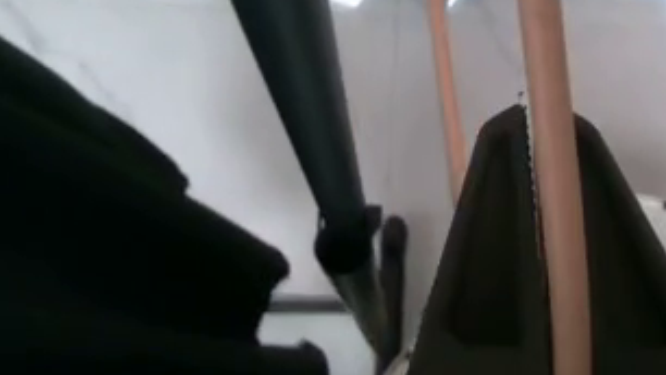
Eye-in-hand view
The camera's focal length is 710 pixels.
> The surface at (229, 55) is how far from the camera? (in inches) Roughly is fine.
Maybe 47 in.
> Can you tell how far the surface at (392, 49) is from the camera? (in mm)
Approximately 1175 mm.
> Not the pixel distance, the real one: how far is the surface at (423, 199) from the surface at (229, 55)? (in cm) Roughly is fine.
I'd say 40 cm.
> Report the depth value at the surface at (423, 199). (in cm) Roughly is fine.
Looks like 110 cm.
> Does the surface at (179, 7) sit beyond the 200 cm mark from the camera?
no
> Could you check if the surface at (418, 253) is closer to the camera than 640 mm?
no
